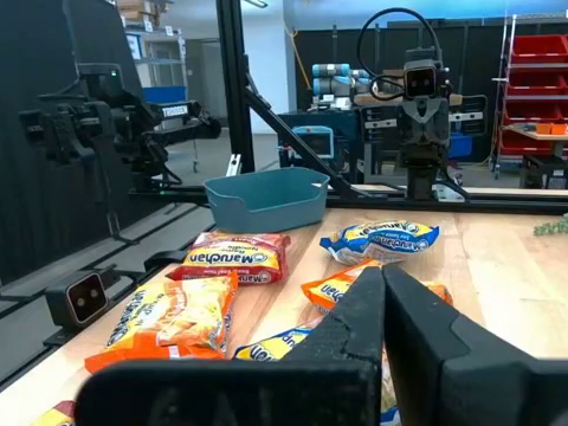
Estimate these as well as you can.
Input: From the middle of the image, which direction, right or left, should a sideways sweep go so that it reaches the border having never met the blue-and-yellow packet located at (382, 241)?
Output: left
Input: Would a block dropped immediately to the image-right of the orange-red packet located at (249, 253) crowd the space between the orange-red packet located at (249, 253) and the blue-and-yellow packet located at (382, 241)?
Output: yes
